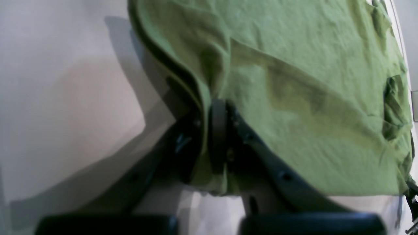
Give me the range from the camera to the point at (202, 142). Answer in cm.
9.8 cm

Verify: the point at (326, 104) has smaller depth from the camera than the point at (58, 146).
no

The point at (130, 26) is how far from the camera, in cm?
10.0 cm

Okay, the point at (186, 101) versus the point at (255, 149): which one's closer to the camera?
the point at (255, 149)

